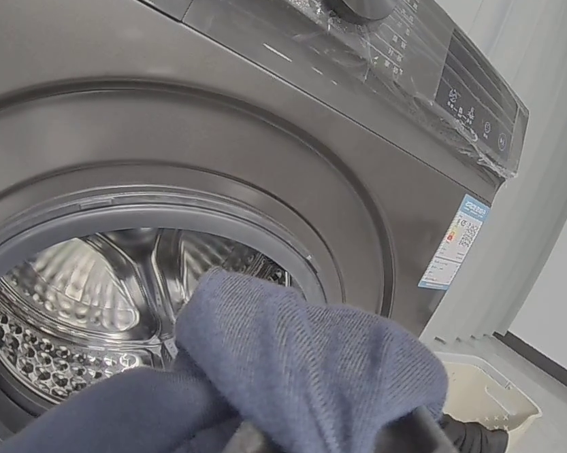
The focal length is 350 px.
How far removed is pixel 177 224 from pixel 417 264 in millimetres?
238

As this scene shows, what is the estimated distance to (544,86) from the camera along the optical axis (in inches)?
47.51

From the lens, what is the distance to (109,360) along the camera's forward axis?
53.8 centimetres

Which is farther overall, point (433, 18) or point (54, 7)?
point (433, 18)

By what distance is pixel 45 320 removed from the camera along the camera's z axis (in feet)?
1.56

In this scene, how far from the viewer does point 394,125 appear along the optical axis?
0.25 m

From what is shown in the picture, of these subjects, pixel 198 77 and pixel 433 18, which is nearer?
pixel 198 77

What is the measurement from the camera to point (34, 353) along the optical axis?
464 millimetres

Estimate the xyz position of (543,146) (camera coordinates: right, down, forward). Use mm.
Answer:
(1244, -334, 1389)

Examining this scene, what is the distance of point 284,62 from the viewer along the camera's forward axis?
0.642 feet

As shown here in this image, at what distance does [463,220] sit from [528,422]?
68.2cm

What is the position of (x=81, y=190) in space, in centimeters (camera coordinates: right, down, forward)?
(-11.8, -1.7, 19.4)

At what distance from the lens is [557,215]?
178.6cm

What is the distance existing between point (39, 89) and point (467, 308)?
191.4cm

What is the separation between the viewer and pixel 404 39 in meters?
0.22

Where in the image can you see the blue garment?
(290, 386)

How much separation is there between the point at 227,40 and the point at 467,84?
8.53 inches

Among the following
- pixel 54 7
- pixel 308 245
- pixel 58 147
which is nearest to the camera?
pixel 54 7
